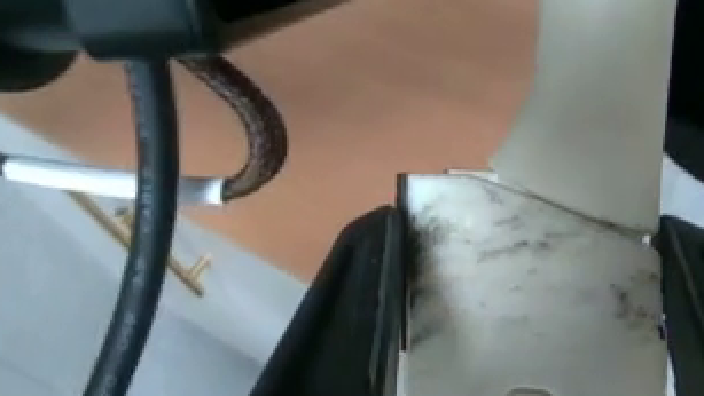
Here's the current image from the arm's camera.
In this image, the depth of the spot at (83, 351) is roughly 128.0 cm.
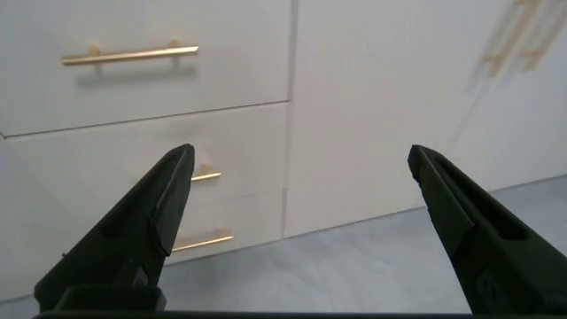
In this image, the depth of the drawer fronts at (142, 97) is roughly 38.1 cm.
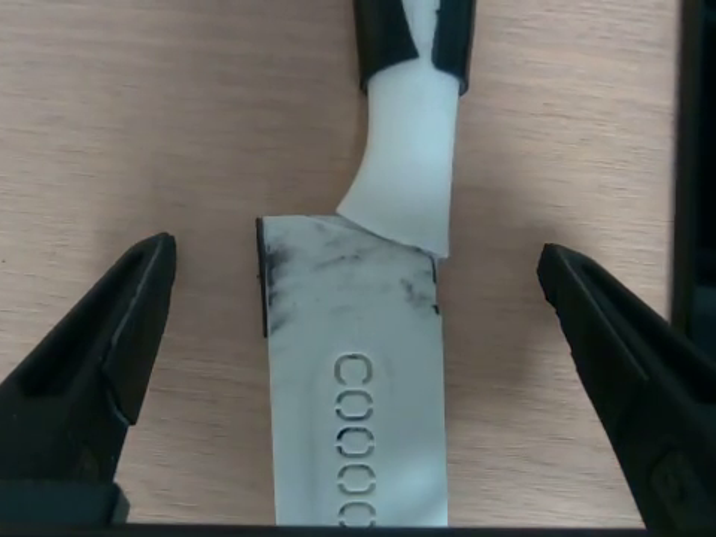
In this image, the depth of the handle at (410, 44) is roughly 12.6 cm.
